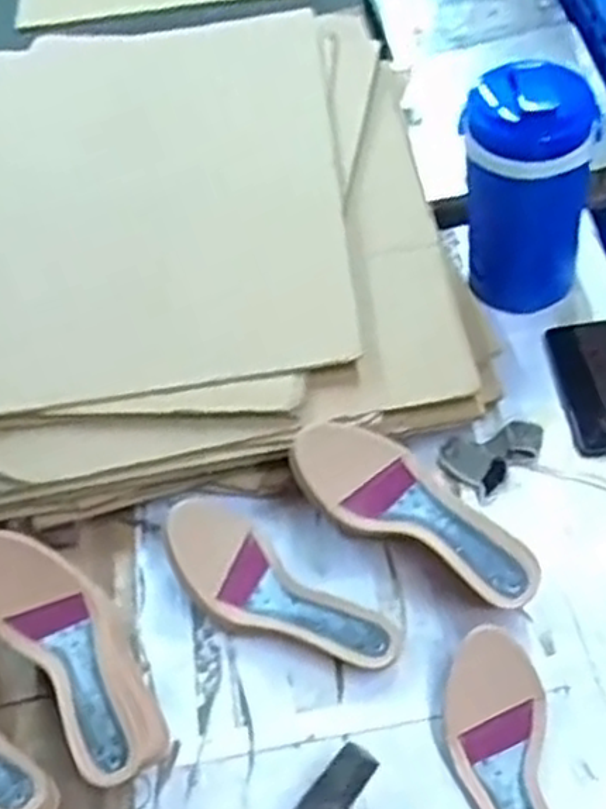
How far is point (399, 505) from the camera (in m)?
0.787
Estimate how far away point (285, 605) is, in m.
0.791
